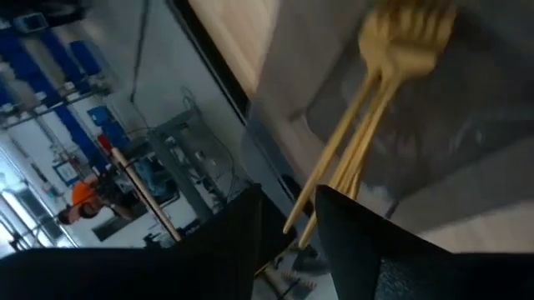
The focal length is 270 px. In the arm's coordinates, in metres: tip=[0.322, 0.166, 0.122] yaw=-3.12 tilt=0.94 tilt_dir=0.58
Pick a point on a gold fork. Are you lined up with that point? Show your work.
Gold fork: at (406, 30)
Spot straight below the gripper: (438, 88)
Error right in the image ≈ -0.014 m
Error up in the image ≈ 0.041 m
Image right, in the arm's axes = (cos(yaw), sin(yaw)) = (cos(-3.12), sin(-3.12)) = (-1.000, -0.022)
Image up, in the arm's axes = (-sin(yaw), cos(yaw)) = (0.022, -1.000)
Move = error right × image right + error up × image up = -0.014 × (-1.000, -0.022) + 0.041 × (0.022, -1.000) = (0.015, -0.041) m
Target = tip + move = (0.322, 0.166) + (0.015, -0.041) = (0.337, 0.125) m
Length of the move = √(0.015² + (-0.041)²) = 0.044 m
Lined up (within 0.02 m)? 0.044 ≥ 0.02, so no
